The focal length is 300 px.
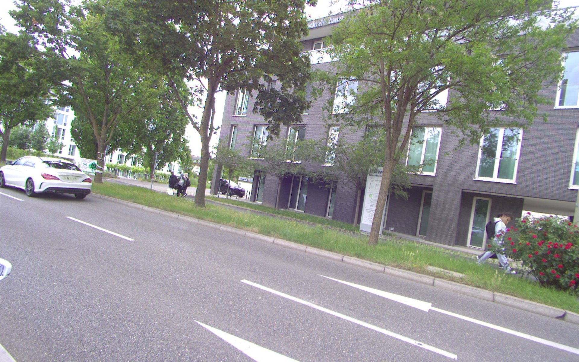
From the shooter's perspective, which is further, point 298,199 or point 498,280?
point 298,199

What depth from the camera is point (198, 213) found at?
35.1 ft

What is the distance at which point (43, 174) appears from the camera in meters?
10.1

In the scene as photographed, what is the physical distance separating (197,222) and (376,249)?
5579 millimetres

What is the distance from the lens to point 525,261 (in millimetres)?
6532

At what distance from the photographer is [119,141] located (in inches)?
1262

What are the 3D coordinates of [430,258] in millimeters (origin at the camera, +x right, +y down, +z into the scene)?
(3824, 1826, 8133)

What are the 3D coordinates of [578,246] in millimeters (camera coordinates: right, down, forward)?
(5851, 1129, 6045)

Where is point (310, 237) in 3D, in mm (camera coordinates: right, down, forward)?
(553, 1318, 8418)

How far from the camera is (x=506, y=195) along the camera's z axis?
14867 mm

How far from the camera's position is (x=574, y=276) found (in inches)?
236

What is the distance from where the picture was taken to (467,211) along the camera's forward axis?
53.4 feet

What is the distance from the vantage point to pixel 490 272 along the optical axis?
22.0 ft

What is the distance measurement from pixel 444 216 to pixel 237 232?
1182 cm

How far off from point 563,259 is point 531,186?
361 inches

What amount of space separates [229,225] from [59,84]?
1675 centimetres

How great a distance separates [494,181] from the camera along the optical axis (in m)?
14.6

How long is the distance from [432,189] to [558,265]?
11.7 metres

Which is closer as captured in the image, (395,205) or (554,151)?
(554,151)

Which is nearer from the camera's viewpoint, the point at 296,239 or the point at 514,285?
the point at 514,285

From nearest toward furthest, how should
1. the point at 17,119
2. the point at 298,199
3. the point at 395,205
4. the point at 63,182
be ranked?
the point at 63,182 → the point at 395,205 → the point at 298,199 → the point at 17,119

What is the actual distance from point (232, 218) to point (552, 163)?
1424cm

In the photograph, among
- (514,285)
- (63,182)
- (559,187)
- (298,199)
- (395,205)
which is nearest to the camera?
(514,285)
